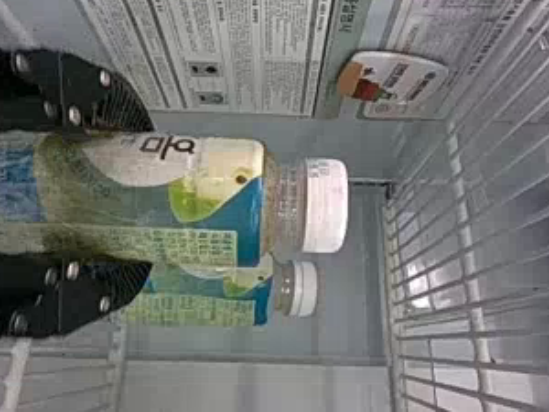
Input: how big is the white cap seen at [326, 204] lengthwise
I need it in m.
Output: 0.037 meters
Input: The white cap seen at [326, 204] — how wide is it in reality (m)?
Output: 0.015 meters
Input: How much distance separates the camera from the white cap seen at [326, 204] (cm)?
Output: 15.0 centimeters
